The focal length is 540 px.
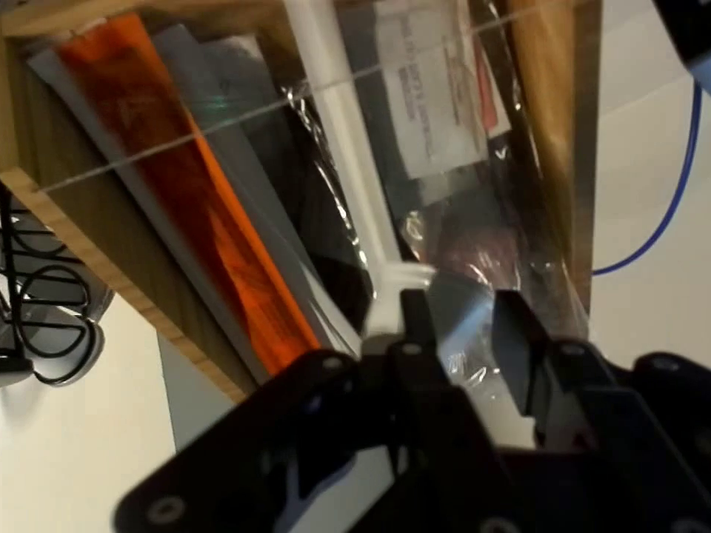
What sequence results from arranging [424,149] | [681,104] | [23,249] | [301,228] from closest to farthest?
[424,149] → [301,228] → [23,249] → [681,104]

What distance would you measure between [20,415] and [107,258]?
2.595 feet

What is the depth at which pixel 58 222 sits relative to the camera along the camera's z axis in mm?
163

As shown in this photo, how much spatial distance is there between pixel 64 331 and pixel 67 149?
8.14 inches

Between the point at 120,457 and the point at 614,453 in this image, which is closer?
the point at 614,453

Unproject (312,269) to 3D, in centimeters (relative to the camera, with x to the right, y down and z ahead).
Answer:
(-1.7, 0.1, 20.9)

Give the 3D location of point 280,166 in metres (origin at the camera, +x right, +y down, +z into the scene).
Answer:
(-0.028, -0.037, 0.201)

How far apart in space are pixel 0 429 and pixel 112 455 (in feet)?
0.97

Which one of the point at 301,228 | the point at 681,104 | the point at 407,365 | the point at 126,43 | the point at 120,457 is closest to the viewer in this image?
the point at 407,365

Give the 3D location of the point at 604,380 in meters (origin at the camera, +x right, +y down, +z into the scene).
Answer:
(0.052, 0.024, 0.114)

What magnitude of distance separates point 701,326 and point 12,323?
0.55 meters

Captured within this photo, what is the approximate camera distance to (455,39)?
0.17 m

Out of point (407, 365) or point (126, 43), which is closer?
point (407, 365)

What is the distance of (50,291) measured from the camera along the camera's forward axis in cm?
32.2

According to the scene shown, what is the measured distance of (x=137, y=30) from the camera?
0.16 m

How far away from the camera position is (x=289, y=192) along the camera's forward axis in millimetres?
206

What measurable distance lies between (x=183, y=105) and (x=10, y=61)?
48mm

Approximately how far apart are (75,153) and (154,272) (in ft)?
0.17

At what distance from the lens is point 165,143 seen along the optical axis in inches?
7.12

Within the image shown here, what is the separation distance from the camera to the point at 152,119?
0.588ft

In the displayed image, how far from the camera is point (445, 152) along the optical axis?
186 millimetres

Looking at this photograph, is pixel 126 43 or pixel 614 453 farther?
pixel 126 43

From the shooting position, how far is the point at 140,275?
194mm
